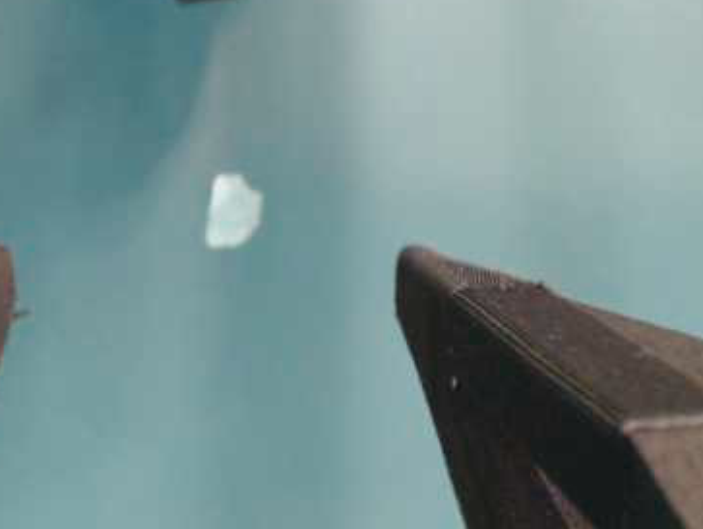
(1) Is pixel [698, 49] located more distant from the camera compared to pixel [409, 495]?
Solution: Yes.
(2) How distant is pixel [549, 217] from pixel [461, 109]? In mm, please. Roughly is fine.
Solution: 34
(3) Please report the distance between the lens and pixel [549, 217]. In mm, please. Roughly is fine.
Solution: 301
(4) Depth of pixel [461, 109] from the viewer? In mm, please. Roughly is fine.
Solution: 306
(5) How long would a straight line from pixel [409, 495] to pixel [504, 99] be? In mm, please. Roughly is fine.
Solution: 101
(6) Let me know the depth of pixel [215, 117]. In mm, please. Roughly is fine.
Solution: 295
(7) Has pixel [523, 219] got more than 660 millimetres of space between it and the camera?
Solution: No.
